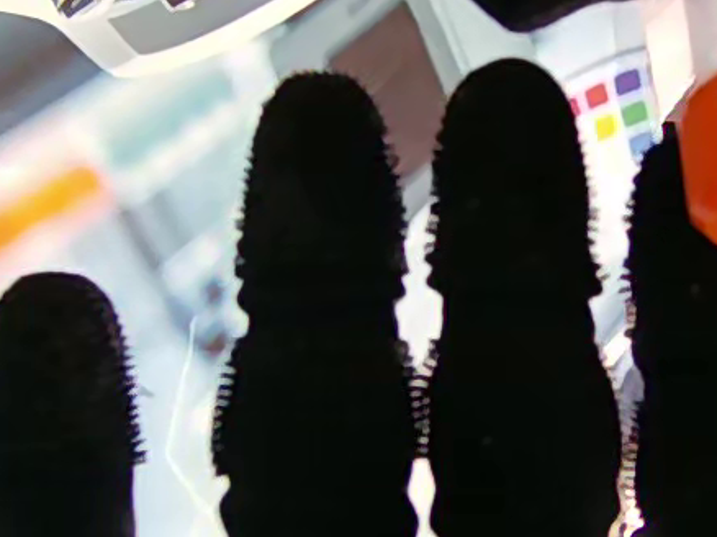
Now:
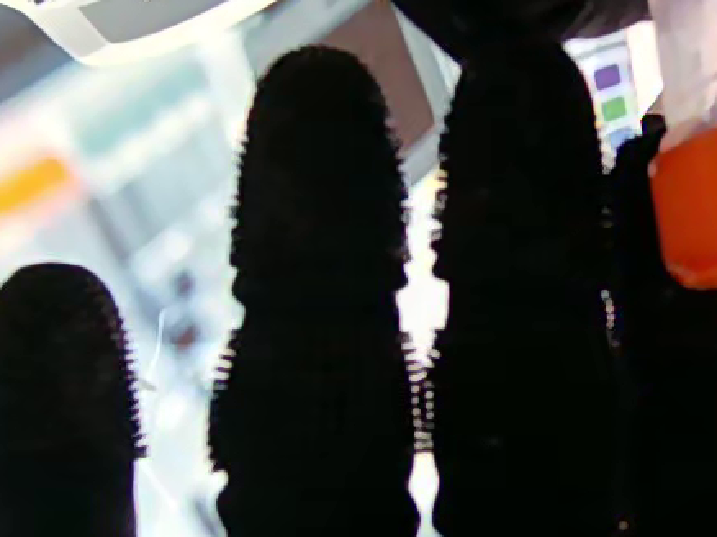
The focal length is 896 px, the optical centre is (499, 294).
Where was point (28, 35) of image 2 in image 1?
[60, 47]
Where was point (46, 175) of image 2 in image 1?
[79, 185]
